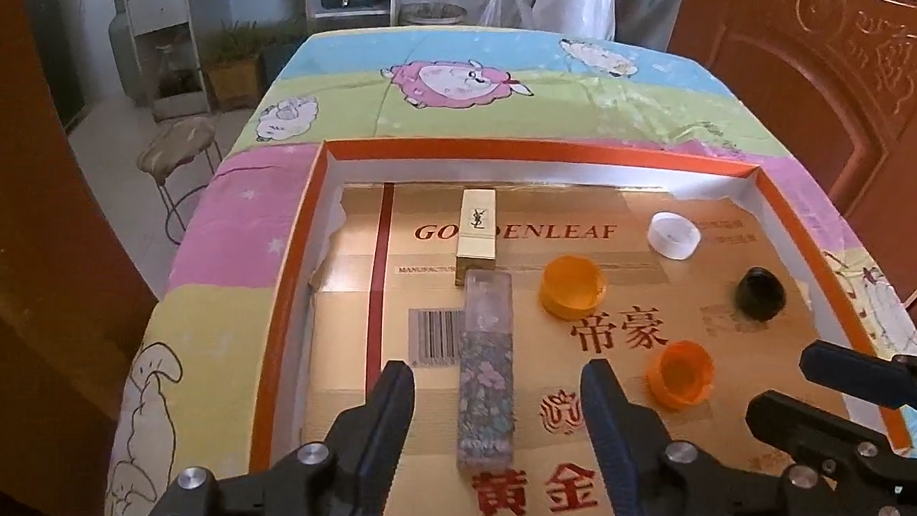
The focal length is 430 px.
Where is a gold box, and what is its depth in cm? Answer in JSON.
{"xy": [479, 237], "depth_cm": 20.0}
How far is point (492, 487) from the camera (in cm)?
14.6
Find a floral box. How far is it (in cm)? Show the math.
Pixel: (485, 372)
Edges: (459, 372), (513, 374)
Size in pixels = √((513 - 459)² + (374 - 372)²) = 54 px
Physical size ≈ 2.0 cm
Distance from the camera = focal length × physical size / size in pixels = 430 × 2.0 / 54 = 15.9 cm
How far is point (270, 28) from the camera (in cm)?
142.9
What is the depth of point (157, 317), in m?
0.17
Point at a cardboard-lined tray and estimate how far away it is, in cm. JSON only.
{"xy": [275, 400], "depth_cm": 13.8}
